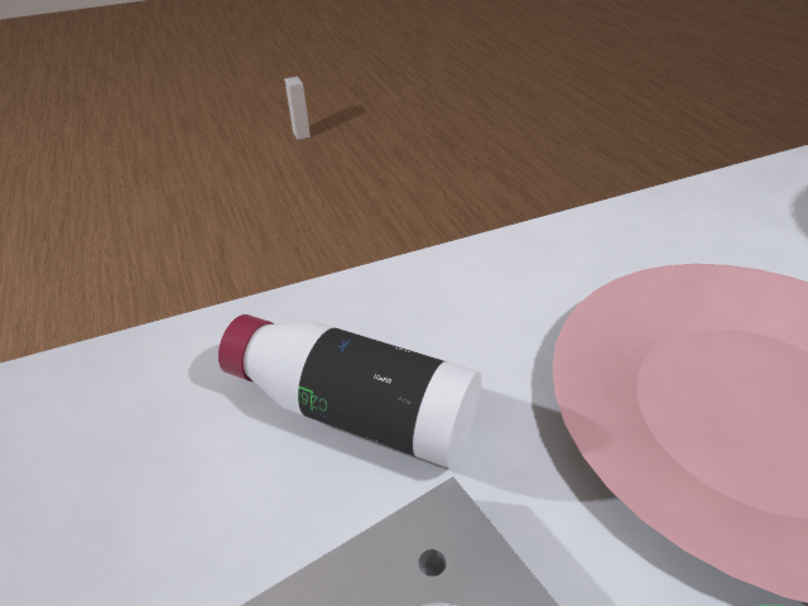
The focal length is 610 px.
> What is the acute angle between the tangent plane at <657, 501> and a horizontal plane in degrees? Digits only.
14
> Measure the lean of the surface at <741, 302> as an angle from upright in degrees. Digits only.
74
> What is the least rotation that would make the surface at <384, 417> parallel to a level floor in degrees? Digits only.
63
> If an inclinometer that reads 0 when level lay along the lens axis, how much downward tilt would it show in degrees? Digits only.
42
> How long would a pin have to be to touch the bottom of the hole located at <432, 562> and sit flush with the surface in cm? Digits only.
1.2
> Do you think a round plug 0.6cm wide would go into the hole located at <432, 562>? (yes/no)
yes
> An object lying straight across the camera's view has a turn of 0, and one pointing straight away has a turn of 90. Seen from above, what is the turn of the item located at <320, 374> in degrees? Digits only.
24
